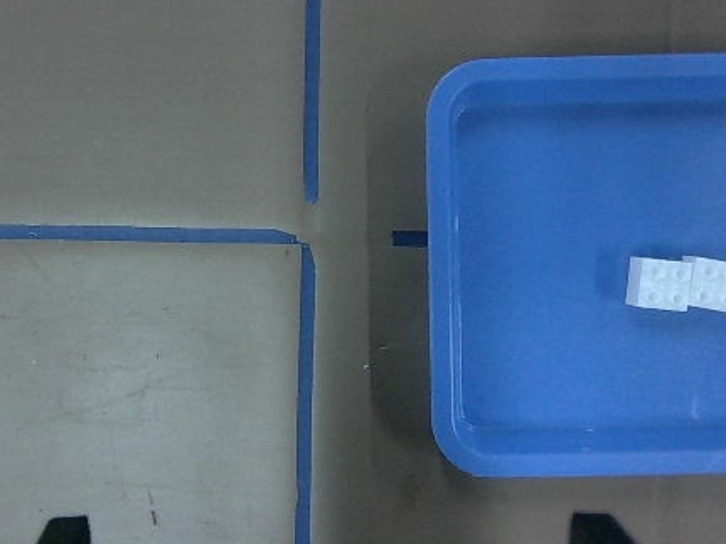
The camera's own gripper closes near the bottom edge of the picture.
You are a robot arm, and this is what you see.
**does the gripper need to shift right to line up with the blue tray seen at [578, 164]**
Yes

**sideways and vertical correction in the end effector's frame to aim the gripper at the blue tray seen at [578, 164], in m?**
Aligning the claw with the blue tray seen at [578, 164] in the gripper frame takes 0.190 metres to the right and 0.068 metres up.

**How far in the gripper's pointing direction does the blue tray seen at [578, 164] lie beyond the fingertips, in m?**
Measured along the approach axis, the fingertips are short of the blue tray seen at [578, 164] by 0.377 metres.

